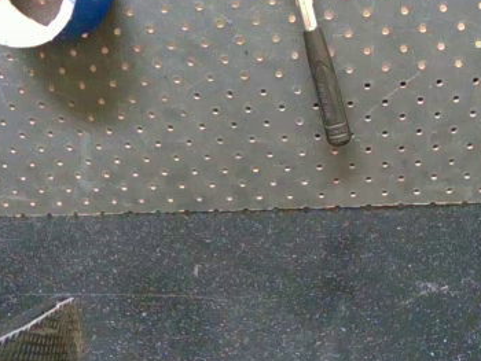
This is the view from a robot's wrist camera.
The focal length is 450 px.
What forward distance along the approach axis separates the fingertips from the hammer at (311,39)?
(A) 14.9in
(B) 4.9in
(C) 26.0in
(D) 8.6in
(D)

